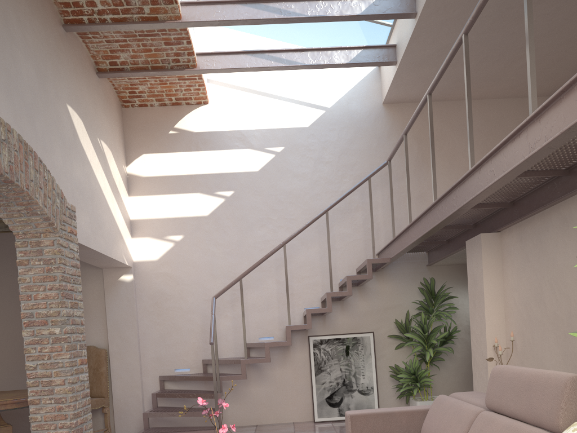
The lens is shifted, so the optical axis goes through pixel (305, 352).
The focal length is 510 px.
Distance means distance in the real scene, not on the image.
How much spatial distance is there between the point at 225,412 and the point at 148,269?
2.20m

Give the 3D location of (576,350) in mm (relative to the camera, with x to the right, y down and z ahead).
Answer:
(1924, -15, 3635)

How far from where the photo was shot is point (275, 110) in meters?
6.90

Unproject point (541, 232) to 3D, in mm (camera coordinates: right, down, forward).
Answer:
(1848, -950, 4010)

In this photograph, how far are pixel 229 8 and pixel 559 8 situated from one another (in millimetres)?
3273

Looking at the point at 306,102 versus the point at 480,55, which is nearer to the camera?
the point at 480,55

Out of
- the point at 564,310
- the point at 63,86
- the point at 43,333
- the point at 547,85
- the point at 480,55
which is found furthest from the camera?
the point at 547,85

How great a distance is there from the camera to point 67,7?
4.84 m

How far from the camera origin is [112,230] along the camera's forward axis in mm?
6078

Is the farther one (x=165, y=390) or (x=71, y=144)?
(x=165, y=390)

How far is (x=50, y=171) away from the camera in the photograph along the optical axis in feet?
14.8

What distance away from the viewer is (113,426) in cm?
694

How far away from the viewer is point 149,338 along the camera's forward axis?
6.92m

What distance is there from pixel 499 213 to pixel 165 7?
3.75 metres

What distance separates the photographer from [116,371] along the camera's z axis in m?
6.83

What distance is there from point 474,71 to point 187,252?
4254mm

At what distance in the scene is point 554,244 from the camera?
151 inches

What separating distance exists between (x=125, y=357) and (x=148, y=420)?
3.95 ft

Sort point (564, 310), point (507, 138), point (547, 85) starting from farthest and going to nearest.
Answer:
point (547, 85), point (564, 310), point (507, 138)

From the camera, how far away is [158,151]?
22.5ft

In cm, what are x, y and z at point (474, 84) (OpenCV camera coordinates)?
(217, -345, 655)

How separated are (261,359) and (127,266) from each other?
2274mm

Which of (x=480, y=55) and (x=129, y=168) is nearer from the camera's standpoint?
(x=480, y=55)
